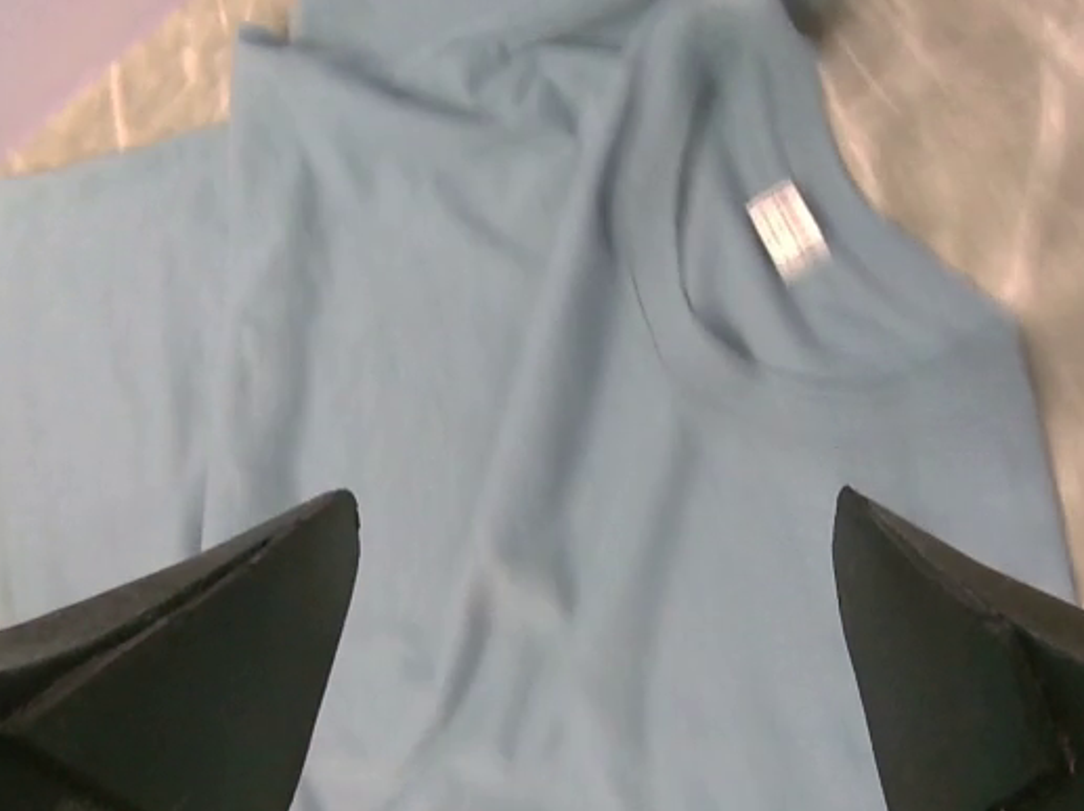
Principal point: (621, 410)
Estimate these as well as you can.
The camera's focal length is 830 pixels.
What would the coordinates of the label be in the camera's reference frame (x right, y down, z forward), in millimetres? (65, -71, 321)
